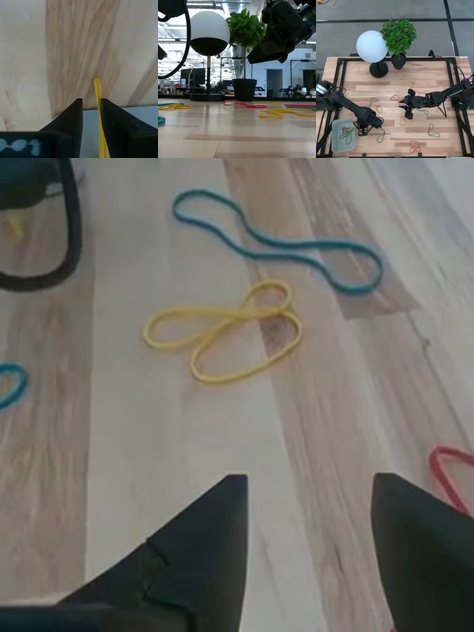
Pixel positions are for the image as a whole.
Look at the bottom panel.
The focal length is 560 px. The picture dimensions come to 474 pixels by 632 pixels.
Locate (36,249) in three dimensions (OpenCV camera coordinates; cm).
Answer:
(-12.3, -8.9, 34.5)

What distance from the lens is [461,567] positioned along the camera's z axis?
6.8cm

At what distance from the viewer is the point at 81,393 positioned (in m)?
0.272

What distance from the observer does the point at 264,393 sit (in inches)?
10.26

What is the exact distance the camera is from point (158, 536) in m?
0.077

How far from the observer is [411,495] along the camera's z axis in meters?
0.093

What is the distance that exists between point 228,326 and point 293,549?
124 mm

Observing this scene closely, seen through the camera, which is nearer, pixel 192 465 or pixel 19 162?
pixel 19 162

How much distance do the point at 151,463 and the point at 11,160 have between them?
13.0 cm

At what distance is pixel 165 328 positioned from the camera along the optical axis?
29.3cm

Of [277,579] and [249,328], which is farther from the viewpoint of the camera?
[249,328]

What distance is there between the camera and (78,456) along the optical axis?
9.83 inches

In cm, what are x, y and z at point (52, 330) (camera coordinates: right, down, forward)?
(-9.9, -3.5, 30.1)

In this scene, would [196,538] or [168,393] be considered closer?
[196,538]

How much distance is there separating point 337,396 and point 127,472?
0.100 meters

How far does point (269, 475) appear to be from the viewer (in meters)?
0.234

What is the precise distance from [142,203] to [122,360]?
136 mm

